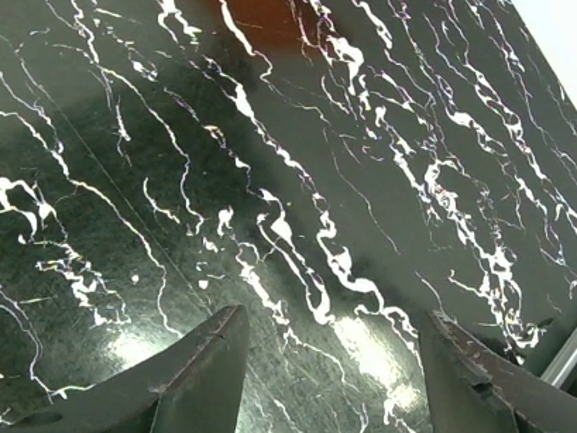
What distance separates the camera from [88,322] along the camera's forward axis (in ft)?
1.239

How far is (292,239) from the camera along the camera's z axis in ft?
1.490

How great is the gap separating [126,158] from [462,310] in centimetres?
32.6

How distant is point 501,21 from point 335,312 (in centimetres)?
40.9

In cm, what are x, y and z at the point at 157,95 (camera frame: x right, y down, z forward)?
(-9.9, -9.2, 43.8)

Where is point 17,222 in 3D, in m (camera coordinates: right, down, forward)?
(-0.176, 0.004, 0.376)

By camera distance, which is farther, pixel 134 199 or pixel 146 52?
pixel 146 52

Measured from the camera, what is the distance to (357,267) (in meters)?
0.473

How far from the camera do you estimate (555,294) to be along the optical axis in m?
0.567

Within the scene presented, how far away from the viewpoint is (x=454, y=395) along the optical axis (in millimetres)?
104

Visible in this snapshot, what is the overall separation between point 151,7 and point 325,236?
22.8 cm

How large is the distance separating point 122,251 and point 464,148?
1.154 ft

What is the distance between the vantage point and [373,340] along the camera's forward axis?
0.462 meters

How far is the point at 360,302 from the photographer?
467 mm

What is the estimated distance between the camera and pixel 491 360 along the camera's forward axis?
0.102 m

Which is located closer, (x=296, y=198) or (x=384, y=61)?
(x=296, y=198)

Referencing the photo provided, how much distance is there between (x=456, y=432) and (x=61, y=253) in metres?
0.336

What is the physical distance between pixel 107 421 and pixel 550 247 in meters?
0.595

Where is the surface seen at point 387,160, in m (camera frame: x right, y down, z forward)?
(0.093, -0.052, 0.514)

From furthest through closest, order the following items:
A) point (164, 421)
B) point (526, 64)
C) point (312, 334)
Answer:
1. point (526, 64)
2. point (312, 334)
3. point (164, 421)

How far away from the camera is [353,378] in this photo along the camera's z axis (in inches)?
17.57

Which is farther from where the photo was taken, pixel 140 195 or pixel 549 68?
pixel 549 68

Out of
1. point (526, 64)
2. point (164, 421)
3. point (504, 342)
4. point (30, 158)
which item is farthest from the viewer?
point (526, 64)
